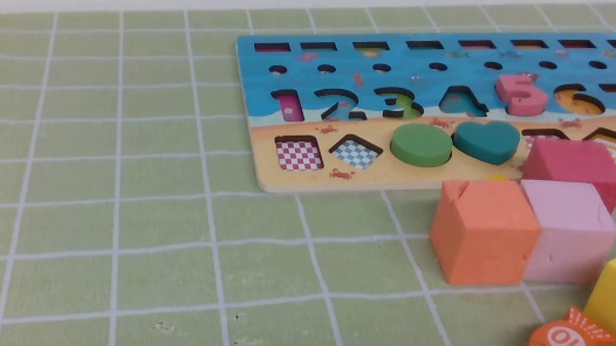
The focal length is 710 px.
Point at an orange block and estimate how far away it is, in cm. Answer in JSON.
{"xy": [486, 226], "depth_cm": 31.5}
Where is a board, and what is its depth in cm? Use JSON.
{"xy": [327, 97], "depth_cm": 46.1}
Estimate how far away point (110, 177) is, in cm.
39.3
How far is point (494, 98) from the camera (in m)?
0.466
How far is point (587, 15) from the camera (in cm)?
58.9
